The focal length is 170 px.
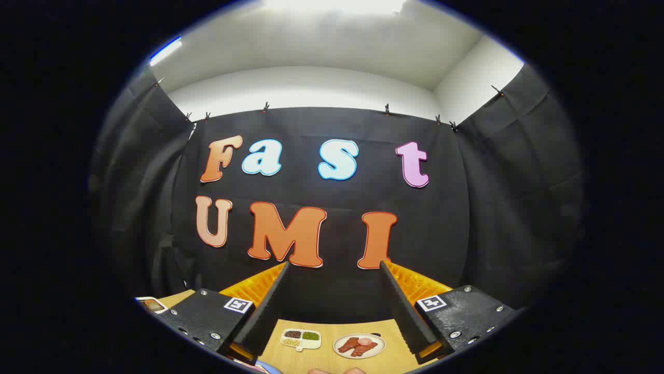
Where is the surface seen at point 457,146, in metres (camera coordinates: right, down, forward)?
(0.840, -0.381, 0.928)

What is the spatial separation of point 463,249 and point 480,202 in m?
0.33

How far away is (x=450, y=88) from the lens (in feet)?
4.33

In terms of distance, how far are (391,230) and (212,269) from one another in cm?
104.7

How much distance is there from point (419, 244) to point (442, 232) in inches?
6.19

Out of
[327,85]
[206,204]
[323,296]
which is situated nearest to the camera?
[323,296]

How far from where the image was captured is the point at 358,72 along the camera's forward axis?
4.873 ft

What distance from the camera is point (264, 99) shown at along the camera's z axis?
126.4 cm

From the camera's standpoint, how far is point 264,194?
81.5 cm

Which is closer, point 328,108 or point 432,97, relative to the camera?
point 328,108

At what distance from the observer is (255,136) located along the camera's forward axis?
0.95 m

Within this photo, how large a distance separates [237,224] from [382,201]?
750 millimetres

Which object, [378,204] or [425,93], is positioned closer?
[378,204]

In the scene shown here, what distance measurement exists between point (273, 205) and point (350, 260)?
1.544ft

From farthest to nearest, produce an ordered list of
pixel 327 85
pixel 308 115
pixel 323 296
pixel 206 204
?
pixel 327 85 → pixel 308 115 → pixel 206 204 → pixel 323 296

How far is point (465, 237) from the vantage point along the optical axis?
75.0 centimetres

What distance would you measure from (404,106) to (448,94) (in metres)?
0.80

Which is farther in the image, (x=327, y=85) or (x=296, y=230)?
(x=327, y=85)

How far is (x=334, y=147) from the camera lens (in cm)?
88.2

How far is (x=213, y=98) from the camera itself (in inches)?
50.10

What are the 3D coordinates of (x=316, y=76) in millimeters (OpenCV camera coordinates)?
(-217, -1457, 1408)

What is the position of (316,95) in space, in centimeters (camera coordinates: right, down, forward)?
(-18.5, -103.6, 131.1)

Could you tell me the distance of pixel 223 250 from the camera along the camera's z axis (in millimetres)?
734
